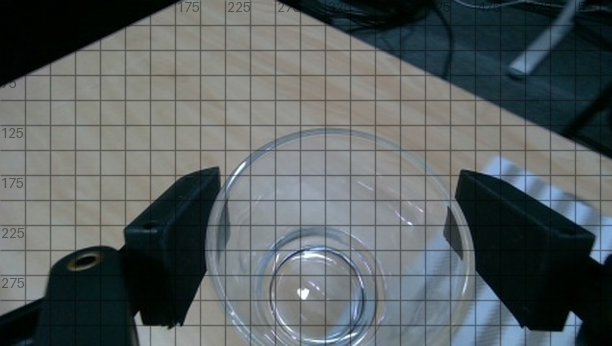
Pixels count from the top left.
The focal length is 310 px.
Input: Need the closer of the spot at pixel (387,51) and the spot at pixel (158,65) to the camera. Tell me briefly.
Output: The spot at pixel (158,65), by the look of it.
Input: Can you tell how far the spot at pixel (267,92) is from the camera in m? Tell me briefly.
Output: Estimated at 0.354 m.
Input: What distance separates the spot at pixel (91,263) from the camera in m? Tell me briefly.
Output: Maybe 0.062 m.
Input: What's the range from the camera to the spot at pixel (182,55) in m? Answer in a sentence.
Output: The depth is 0.399 m.
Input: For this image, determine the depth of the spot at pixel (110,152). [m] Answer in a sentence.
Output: It's about 0.312 m away.
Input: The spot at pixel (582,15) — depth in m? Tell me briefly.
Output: About 1.421 m.
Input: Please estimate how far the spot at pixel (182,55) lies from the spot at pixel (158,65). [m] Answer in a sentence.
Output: My estimate is 0.033 m.
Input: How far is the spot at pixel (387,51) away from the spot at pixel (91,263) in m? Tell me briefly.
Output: 1.461 m
